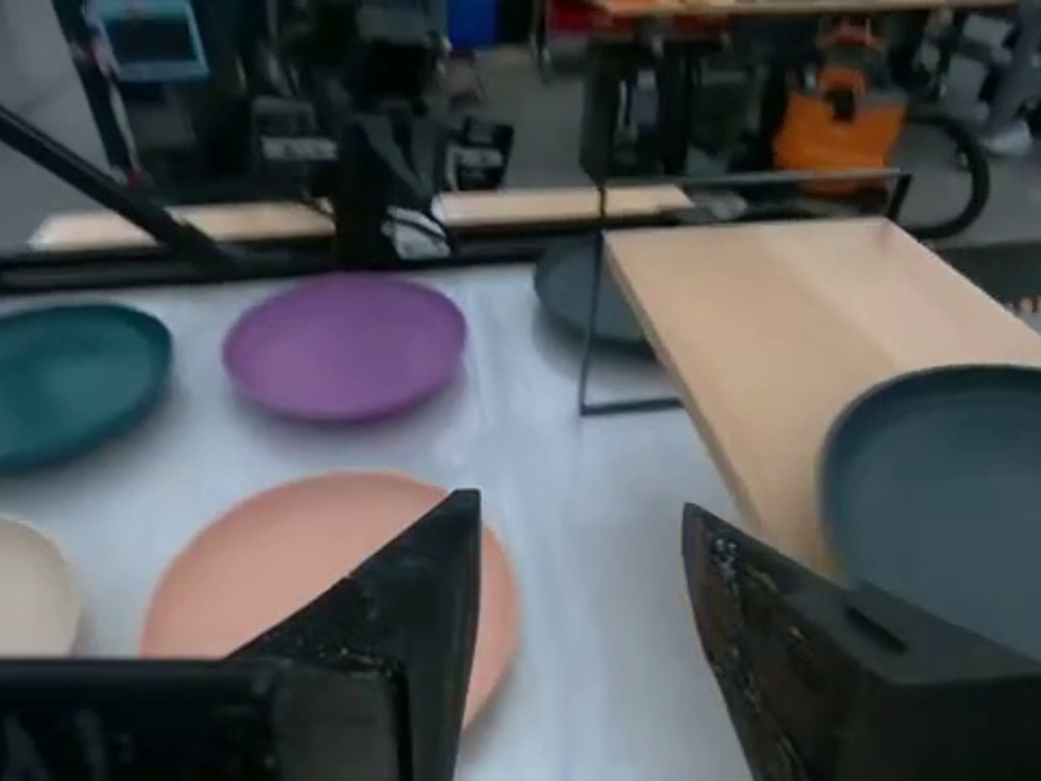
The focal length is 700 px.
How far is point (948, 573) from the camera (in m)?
0.23
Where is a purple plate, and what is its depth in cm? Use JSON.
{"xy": [343, 350], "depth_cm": 57.5}
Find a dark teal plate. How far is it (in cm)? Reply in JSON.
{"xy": [46, 378], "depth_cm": 53.5}
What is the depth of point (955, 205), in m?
2.74
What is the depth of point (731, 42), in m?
2.91
